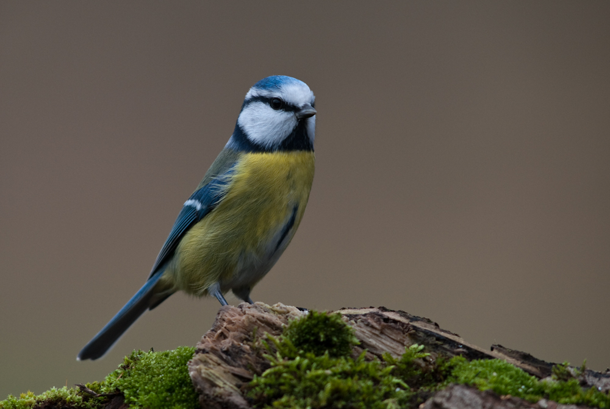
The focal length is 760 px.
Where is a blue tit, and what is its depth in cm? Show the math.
Pixel: (235, 207)
Edge pixels: (96, 358), (313, 97)
Size in the image = √((313 − 96)² + (358 − 97)²) = 339 px
Real size ≈ 10.2 cm
Distance = focal length × real size / size in the image = 760 × 10.2 / 339 = 22.9 cm
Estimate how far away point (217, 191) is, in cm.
22.5
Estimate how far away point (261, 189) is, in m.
0.22
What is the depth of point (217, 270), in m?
0.23
